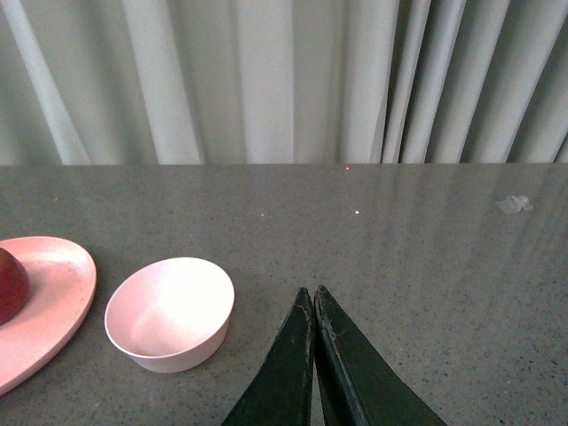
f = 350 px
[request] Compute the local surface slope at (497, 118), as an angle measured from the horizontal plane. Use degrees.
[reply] 81
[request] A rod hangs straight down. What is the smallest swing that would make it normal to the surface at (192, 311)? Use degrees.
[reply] 5
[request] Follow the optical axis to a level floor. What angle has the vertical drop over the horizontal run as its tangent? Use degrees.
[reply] 32
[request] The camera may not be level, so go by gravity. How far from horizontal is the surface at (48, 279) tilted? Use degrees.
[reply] 1
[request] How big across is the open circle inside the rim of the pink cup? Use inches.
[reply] 4.4
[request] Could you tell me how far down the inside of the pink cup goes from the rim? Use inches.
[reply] 1.5
